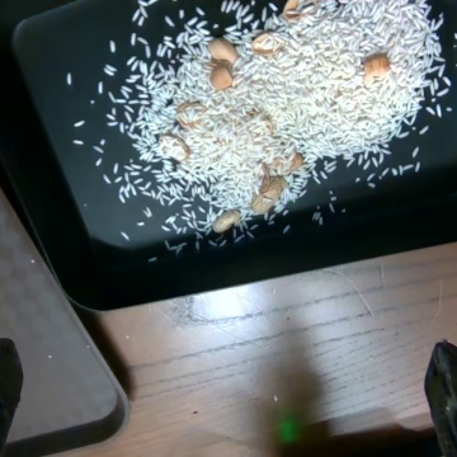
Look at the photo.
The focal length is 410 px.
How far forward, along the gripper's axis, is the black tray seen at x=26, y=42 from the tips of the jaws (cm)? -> Approx. 19.1 cm
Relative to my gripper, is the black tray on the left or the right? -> Left
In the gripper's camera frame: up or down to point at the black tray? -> Up
